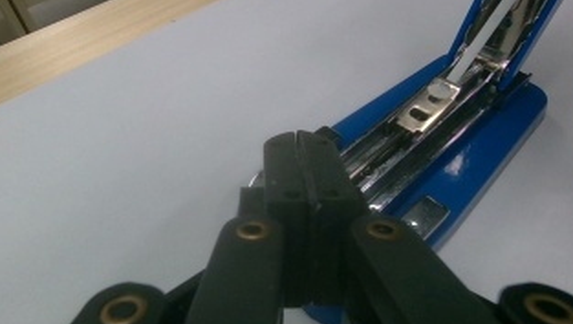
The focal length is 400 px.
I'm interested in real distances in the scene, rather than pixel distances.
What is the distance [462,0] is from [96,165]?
22.1 centimetres

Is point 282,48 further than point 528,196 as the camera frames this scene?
Yes

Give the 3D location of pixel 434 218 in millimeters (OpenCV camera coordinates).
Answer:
(45, 17, 126)

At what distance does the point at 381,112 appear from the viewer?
0.159m

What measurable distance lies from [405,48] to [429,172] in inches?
3.87

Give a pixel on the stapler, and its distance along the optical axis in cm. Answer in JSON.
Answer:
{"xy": [454, 134], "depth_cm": 13.9}

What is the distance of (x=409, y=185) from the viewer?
0.413ft

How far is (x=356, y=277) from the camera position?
0.072m

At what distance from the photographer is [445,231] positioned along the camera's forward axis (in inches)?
5.14

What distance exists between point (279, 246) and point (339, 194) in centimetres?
1.9

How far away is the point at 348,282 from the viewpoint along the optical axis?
76mm

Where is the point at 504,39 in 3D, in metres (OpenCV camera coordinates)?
(0.078, -0.044, 0.146)

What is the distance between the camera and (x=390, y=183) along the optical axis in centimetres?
12.3

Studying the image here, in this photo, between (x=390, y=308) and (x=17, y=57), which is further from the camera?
(x=17, y=57)

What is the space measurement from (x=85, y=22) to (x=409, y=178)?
0.851 ft

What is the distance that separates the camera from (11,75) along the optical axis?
0.774 ft

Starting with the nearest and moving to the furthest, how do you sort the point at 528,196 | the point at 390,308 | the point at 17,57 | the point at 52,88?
1. the point at 390,308
2. the point at 528,196
3. the point at 52,88
4. the point at 17,57

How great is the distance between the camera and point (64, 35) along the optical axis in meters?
0.264
